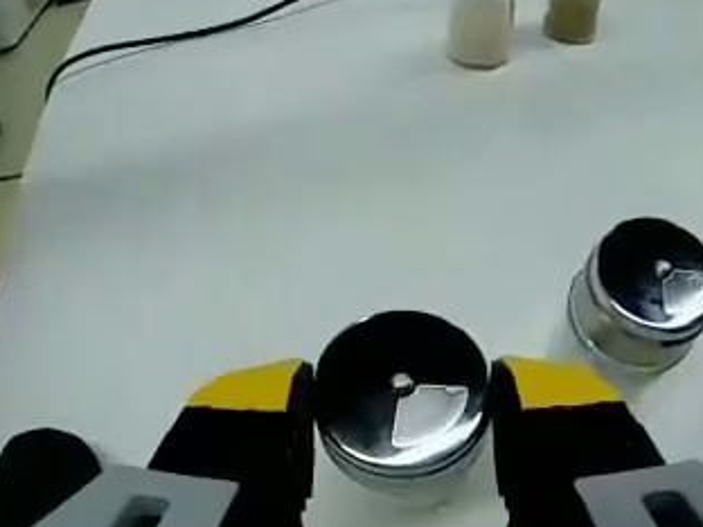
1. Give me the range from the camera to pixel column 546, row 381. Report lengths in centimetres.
9.0 cm.
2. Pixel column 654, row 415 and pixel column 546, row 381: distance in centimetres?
12.8 cm.
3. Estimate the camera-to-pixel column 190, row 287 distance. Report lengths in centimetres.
23.9 cm.
